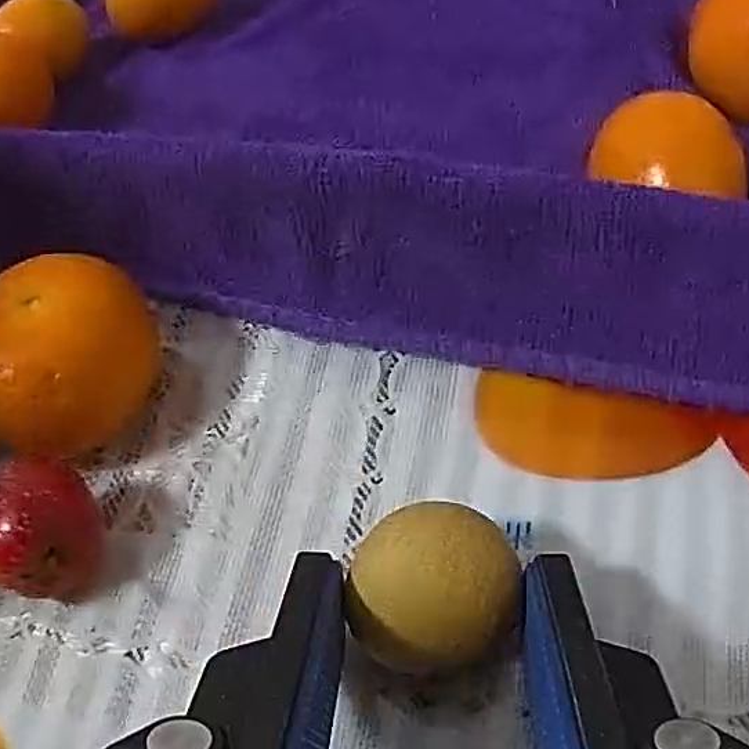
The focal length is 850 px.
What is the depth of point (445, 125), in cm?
20.1
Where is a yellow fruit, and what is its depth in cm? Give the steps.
Position in the image: (434, 579)
Endpoints: (346, 587), (518, 587)
Span in the image = 518 - 346 = 172 px
Real span: about 2.4 cm
Depth = focal length * real span / span in the image = 850 * 2.4 / 172 = 11.9 cm
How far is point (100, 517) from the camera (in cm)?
13.3
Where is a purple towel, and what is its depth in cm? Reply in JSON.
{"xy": [358, 155], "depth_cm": 14.2}
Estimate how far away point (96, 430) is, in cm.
14.3
